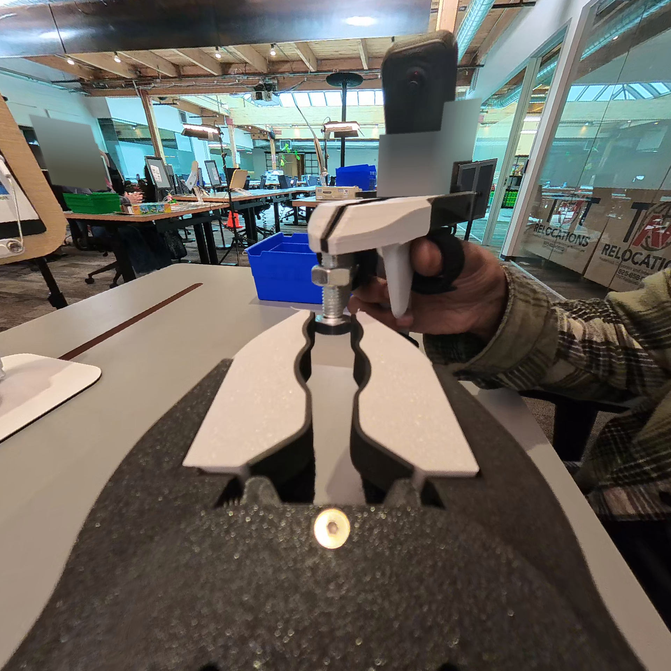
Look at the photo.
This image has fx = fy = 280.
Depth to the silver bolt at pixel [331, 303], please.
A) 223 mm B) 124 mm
B
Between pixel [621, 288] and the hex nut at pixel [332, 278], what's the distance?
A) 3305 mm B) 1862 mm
A
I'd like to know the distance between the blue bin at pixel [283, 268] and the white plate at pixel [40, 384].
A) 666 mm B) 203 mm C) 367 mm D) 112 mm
C
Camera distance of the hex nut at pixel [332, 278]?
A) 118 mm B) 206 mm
A
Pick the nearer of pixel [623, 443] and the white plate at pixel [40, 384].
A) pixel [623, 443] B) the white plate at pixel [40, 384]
A
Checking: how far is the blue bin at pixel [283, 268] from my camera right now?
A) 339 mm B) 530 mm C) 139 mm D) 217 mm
B
